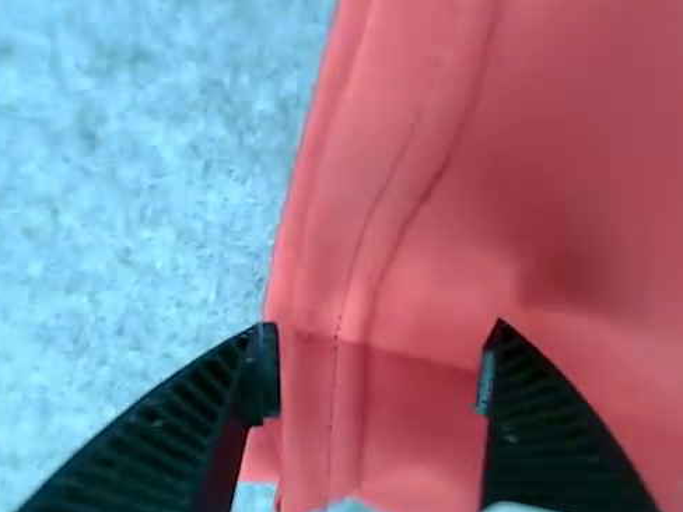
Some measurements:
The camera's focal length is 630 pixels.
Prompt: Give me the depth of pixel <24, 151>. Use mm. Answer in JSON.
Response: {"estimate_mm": 120}

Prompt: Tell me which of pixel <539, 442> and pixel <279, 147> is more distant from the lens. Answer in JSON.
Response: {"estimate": "pixel <279, 147>"}

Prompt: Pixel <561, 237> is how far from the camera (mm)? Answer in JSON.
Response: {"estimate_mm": 130}

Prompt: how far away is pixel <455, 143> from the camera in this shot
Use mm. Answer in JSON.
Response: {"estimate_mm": 121}

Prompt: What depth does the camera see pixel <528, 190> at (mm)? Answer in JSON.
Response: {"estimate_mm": 126}

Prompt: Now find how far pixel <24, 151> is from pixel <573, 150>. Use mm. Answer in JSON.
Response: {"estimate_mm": 104}

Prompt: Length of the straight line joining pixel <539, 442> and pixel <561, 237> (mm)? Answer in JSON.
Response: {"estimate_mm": 50}

